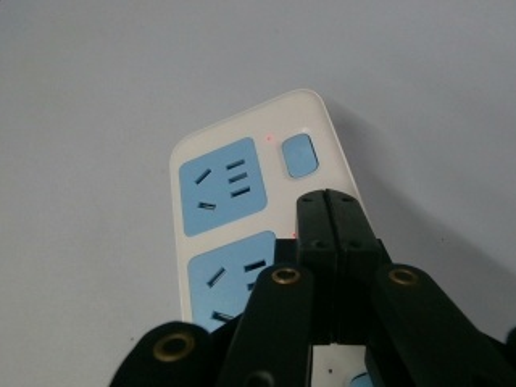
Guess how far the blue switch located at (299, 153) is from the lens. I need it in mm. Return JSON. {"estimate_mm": 130}
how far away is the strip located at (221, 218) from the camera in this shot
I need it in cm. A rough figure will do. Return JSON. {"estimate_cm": 13}
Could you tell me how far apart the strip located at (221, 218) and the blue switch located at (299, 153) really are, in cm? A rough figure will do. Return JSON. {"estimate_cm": 4}
